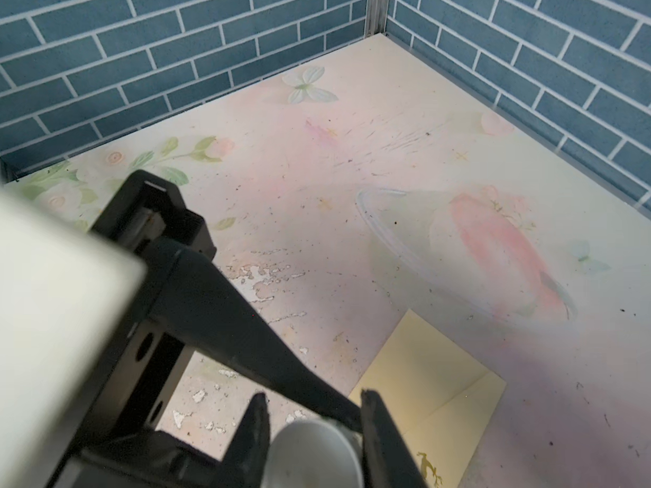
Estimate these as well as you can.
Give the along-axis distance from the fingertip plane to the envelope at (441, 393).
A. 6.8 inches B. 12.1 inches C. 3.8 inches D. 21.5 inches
A
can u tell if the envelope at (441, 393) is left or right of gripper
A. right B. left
A
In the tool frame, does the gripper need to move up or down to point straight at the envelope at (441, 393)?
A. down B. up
A
